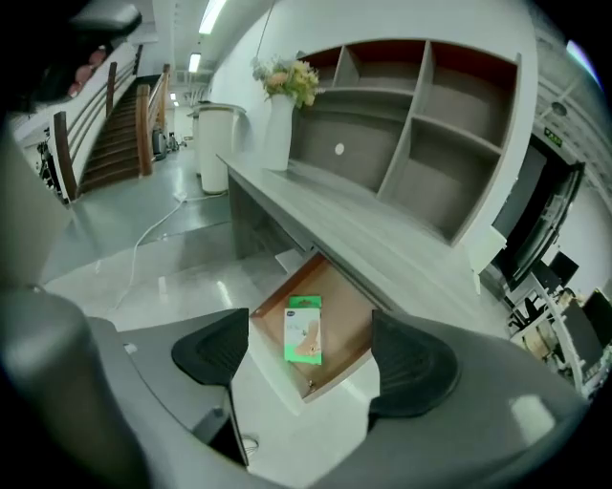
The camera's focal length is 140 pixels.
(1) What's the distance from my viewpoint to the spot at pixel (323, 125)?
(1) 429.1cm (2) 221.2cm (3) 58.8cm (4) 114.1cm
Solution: (3) 58.8cm
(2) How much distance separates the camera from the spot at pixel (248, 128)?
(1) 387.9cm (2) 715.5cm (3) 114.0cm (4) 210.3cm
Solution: (3) 114.0cm
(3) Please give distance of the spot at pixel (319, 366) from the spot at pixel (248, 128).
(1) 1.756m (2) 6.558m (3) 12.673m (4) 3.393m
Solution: (1) 1.756m
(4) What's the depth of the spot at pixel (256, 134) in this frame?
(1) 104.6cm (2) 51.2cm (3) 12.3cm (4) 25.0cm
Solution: (1) 104.6cm
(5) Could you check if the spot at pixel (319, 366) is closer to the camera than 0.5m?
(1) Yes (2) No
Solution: (1) Yes
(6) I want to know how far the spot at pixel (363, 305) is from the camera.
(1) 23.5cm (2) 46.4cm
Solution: (1) 23.5cm
